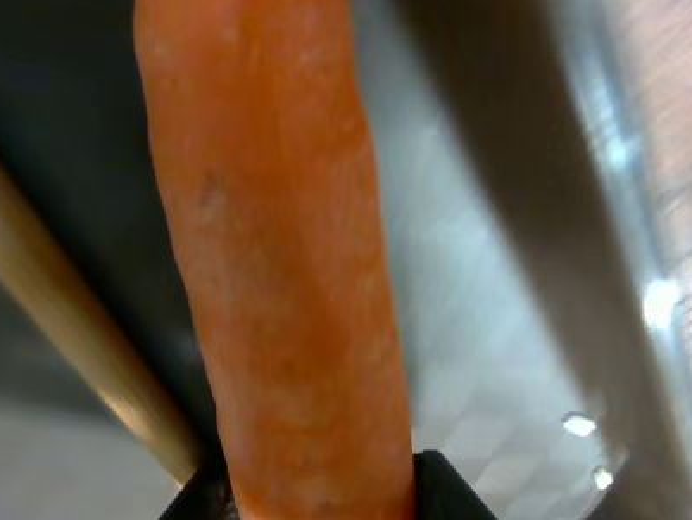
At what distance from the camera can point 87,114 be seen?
62mm

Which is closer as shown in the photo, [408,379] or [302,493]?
[302,493]

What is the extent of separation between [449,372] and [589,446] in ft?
0.14

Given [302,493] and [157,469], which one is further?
[157,469]

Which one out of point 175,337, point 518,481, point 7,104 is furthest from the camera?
point 518,481

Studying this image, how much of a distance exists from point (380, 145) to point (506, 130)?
0.02 metres

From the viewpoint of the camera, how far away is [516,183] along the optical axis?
76 mm

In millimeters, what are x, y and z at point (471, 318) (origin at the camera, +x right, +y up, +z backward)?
(20, -9, -89)

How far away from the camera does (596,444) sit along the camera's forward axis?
11.6 cm

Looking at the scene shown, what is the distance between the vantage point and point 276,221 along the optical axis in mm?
58

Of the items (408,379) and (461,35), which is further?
(408,379)

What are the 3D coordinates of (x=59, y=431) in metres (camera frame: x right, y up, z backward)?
(-0.047, -0.028, -0.090)

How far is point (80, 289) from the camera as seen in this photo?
7.6 centimetres

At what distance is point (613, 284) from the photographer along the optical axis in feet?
0.29

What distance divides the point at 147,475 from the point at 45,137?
6.5cm

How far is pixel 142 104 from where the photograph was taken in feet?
0.21

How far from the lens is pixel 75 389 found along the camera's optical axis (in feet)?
0.28

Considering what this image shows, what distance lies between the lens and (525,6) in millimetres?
63

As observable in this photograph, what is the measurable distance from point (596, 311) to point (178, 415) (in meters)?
0.07

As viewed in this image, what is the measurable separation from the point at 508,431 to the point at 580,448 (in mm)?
20

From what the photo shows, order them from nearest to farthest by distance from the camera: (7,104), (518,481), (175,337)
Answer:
(7,104)
(175,337)
(518,481)

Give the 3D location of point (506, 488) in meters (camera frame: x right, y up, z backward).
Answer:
(0.035, -0.050, -0.121)
